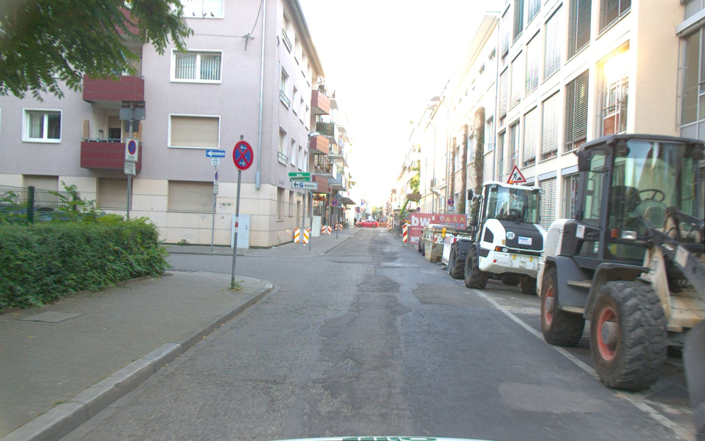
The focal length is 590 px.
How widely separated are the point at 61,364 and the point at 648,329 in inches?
228

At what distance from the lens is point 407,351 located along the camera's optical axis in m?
7.49

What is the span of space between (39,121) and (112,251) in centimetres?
1954

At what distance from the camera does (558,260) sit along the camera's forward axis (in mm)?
8468

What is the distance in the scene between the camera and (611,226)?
7.17 m

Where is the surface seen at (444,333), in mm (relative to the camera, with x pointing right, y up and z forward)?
(1276, -1641, 8772)

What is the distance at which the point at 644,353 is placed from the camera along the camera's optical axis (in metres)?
5.41

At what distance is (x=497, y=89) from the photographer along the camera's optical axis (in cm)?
3461

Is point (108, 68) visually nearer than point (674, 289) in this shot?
No

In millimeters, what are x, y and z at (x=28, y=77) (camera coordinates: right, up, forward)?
(-6274, 2532, 11280)

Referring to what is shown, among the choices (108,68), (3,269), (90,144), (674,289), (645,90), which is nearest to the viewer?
(674,289)

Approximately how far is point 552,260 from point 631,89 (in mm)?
9478

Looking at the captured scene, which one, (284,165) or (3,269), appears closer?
(3,269)

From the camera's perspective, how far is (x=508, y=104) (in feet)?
103

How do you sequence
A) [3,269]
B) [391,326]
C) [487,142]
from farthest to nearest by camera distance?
[487,142]
[391,326]
[3,269]

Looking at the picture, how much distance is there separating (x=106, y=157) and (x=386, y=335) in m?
20.9

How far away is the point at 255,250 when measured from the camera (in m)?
26.4

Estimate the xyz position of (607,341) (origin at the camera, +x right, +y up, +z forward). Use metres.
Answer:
(2.56, -1.23, 6.10)

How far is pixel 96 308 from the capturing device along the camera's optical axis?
9568 millimetres

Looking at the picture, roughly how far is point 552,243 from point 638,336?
349 cm

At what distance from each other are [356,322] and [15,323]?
4872 mm

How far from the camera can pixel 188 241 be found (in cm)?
2638

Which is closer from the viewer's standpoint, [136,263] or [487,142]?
[136,263]
